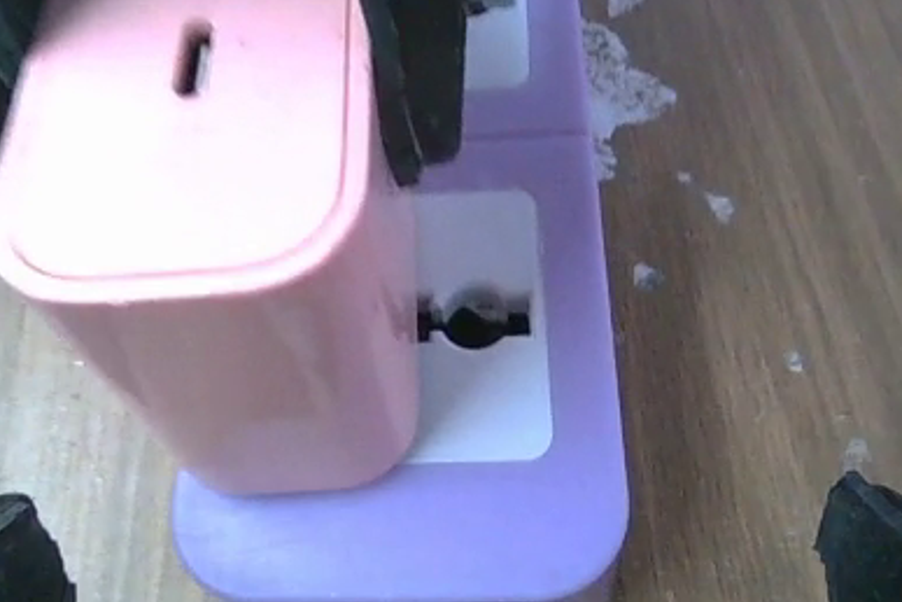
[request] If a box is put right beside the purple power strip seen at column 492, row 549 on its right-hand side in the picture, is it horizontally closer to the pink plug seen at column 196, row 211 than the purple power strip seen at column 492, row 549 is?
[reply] no
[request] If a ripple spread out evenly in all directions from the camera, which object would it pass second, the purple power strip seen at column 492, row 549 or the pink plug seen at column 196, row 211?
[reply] the purple power strip
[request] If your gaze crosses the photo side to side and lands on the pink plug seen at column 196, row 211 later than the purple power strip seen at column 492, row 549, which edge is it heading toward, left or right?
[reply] left
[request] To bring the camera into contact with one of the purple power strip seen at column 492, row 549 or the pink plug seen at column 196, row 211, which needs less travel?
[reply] the pink plug
